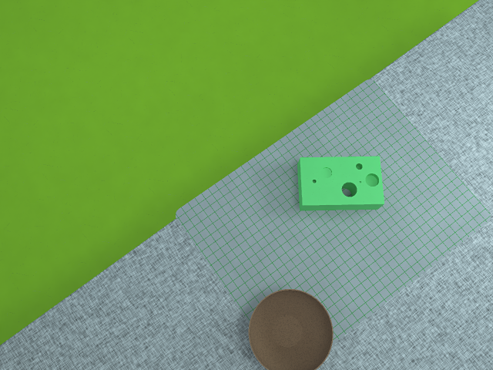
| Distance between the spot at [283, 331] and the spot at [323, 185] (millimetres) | 332 mm |
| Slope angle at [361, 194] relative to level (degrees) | 0° |
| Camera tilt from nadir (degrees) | 16° |
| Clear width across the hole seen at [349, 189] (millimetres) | 34 mm |
